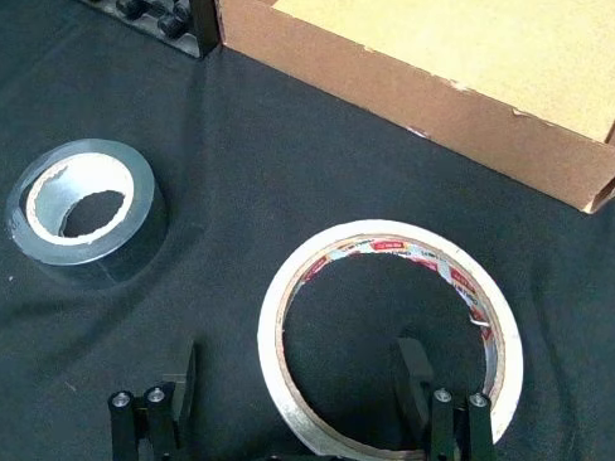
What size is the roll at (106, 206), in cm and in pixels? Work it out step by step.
Actual size ≈ 5.7 cm
Opposite edges: (16, 242), (158, 187)
Apparent size = √((158 − 16)² + (242 − 187)²) = 152 px
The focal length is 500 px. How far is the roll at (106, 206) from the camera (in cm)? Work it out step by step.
Distance from the camera = focal length × actual size ÷ apparent size = 500 × 5.7 ÷ 152 = 18.8 cm
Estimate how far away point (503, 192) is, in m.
0.21
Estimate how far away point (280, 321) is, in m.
0.18
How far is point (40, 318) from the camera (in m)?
0.19
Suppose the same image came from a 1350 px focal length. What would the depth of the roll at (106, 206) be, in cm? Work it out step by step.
Distance from the camera = focal length × actual size ÷ apparent size = 1350 × 5.7 ÷ 152 = 50.6 cm
